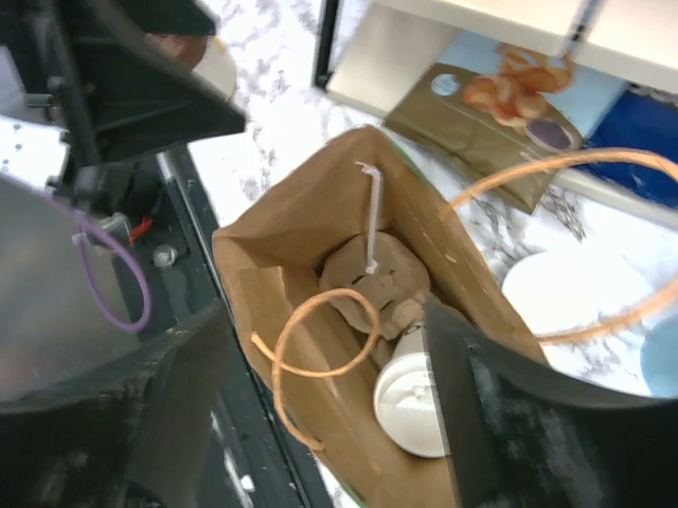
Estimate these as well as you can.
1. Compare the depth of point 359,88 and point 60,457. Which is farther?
Point 359,88.
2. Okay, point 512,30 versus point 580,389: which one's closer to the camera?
Point 580,389.
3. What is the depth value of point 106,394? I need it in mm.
74 mm.
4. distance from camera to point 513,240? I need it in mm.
470 mm.
